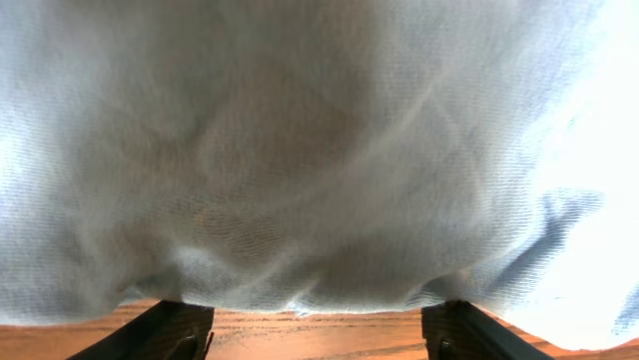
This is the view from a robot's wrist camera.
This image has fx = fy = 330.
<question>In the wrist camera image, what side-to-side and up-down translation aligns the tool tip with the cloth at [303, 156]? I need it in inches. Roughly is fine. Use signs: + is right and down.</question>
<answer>0, -2</answer>
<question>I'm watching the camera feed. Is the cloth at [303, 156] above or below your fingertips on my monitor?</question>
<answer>above</answer>
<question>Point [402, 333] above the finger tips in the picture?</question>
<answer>no</answer>
